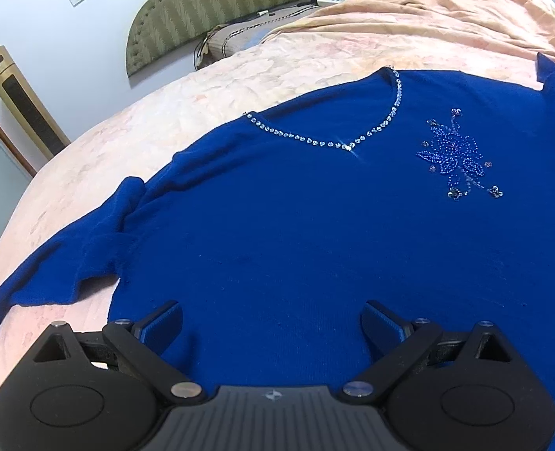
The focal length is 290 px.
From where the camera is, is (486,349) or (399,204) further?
(399,204)

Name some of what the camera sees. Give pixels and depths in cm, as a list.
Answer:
- sweater [316, 216]: 20.0 cm
- pink bedspread [128, 138]: 43.8 cm

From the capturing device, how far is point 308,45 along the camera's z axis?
45.7 centimetres

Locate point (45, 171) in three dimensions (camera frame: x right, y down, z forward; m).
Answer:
(-0.580, -0.141, 0.554)

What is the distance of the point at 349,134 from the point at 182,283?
19.0 cm

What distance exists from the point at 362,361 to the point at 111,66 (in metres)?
1.447

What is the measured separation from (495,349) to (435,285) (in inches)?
2.91

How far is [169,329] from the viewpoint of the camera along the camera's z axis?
11.8 cm

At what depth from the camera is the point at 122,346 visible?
7.4 cm

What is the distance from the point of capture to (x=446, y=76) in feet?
0.860

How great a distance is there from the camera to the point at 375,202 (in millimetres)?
193

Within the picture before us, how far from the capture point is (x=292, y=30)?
541 millimetres

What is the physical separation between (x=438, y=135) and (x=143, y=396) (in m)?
0.265

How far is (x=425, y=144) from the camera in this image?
0.707 ft

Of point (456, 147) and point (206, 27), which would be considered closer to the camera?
point (456, 147)

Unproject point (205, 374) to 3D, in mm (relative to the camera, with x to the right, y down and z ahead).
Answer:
(-42, 86, 151)

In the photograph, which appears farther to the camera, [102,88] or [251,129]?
[102,88]

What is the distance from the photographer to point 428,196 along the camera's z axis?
0.599ft
